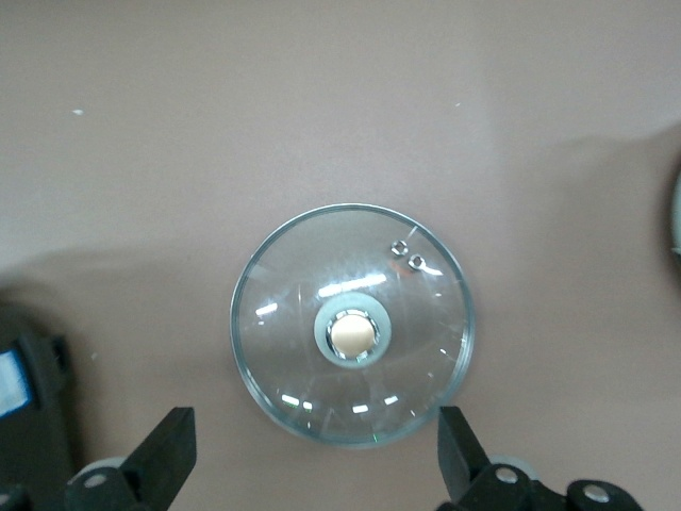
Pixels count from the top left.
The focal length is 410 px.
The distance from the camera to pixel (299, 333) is 0.41m.
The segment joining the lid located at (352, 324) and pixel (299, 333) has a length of 0.07m.
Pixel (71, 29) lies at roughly 0.41m from the camera.
